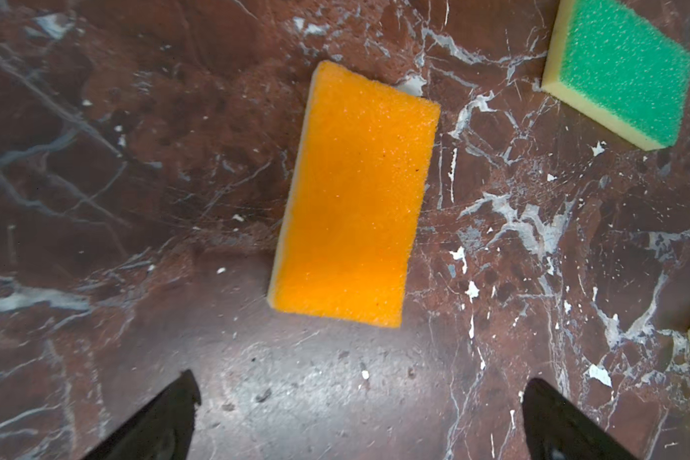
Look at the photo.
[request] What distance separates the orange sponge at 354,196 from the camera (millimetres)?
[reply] 173
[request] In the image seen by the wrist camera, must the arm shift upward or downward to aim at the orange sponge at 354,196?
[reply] up
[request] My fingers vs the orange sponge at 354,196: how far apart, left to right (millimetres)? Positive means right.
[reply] -1
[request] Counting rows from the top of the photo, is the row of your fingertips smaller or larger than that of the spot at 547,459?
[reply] smaller
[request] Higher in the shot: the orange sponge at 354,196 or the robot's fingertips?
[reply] the orange sponge at 354,196
